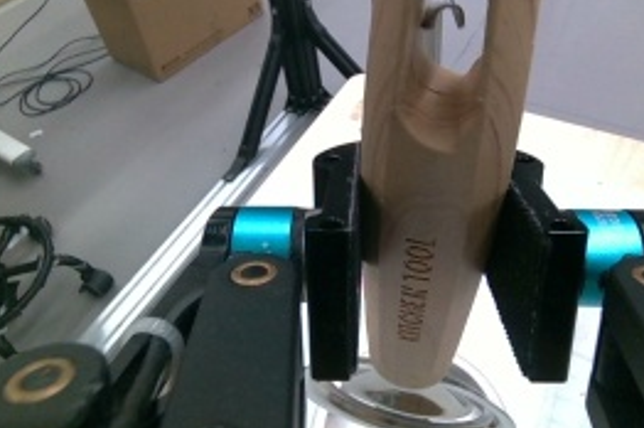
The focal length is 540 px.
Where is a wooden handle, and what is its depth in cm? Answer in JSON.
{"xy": [419, 266], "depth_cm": 9.7}
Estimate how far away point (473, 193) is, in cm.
8.8
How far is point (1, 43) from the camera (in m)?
2.038
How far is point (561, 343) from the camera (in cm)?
8.2
